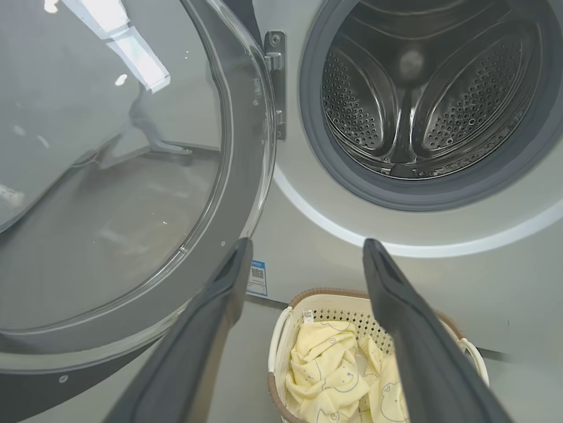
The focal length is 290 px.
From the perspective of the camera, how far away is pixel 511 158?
1.118 ft

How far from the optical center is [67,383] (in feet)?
0.858

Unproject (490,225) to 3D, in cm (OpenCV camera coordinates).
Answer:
(30.1, 2.0, 39.5)

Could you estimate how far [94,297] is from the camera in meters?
0.256

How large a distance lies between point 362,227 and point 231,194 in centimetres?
24.6

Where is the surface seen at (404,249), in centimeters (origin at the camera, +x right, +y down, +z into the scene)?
(19.9, 6.2, 46.1)

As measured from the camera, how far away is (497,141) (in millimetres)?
356

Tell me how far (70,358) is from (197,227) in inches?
6.41

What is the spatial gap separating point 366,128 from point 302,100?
0.107 meters

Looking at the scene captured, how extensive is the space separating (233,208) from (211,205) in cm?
2.8

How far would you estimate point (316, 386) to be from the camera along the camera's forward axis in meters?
0.440

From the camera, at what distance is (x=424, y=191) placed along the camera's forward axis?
411 mm

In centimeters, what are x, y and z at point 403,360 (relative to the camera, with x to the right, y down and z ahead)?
(3.1, 3.8, 7.2)

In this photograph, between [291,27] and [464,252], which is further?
[464,252]

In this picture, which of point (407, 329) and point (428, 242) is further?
point (428, 242)

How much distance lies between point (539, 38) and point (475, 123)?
112 millimetres

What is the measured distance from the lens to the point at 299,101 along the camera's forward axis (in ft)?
1.255

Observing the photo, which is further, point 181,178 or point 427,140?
point 427,140

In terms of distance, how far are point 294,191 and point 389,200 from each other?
14.8cm

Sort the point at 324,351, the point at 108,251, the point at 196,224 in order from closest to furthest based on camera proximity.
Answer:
the point at 108,251
the point at 196,224
the point at 324,351

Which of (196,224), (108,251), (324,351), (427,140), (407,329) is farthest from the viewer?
(324,351)

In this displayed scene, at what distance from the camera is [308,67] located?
1.158ft

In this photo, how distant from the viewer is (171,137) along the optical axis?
0.896ft
